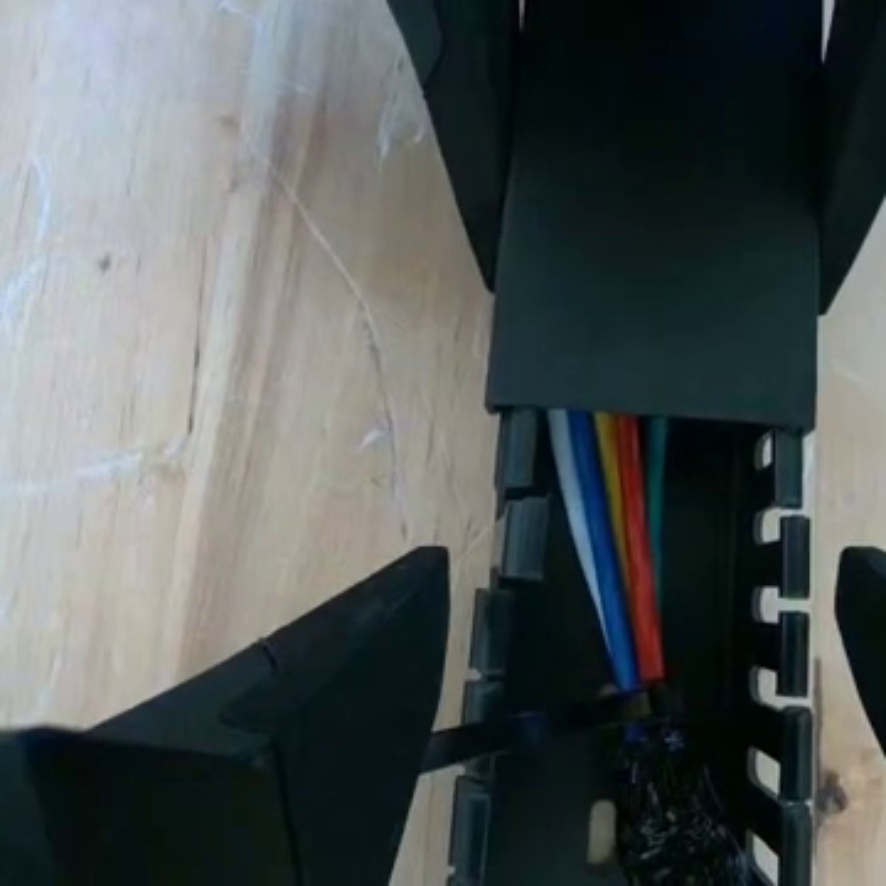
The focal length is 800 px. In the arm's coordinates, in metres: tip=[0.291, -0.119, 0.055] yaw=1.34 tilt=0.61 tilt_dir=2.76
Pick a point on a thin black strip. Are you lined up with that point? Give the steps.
Thin black strip: at (500, 729)
Where the gripper would land if it went straight down: (597, 603)
Offset right in the image ≈ -0.017 m
Offset up in the image ≈ -0.019 m
Image right, in the arm's axes = (cos(yaw), sin(yaw)) = (cos(1.34), sin(1.34)) = (0.229, 0.973)
Image up, in the arm's axes = (-sin(yaw), cos(yaw)) = (-0.973, 0.229)
Move = offset right × image right + offset up × image up = -0.017 × (0.229, 0.973) + (-0.019) × (-0.973, 0.229) = (0.015, -0.021) m
Goal = tip + move = (0.291, -0.119) + (0.015, -0.021) = (0.306, -0.140) m
Length of the move = √(0.015² + (-0.021)²) = 0.026 m
Lined up (within 0.02 m)? 0.026 ≥ 0.02, so no
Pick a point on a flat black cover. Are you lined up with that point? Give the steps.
Flat black cover: at (658, 225)
Where the gripper would land if it went straight down: (597, 603)
Offset right in the image ≈ 0.006 m
Offset up in the image ≈ 0.057 m
Image right, in the arm's axes = (cos(yaw), sin(yaw)) = (cos(1.34), sin(1.34)) = (0.229, 0.973)
Image up, in the arm's axes = (-sin(yaw), cos(yaw)) = (-0.973, 0.229)
Move = offset right × image right + offset up × image up = 0.006 × (0.229, 0.973) + 0.057 × (-0.973, 0.229) = (-0.054, 0.019) m
Goal = tip + move = (0.291, -0.119) + (-0.054, 0.019) = (0.237, -0.100) m
Length of the move = √((-0.054)² + 0.019²) = 0.057 m
Lined up (within 0.02 m)? 0.057 ≥ 0.02, so no
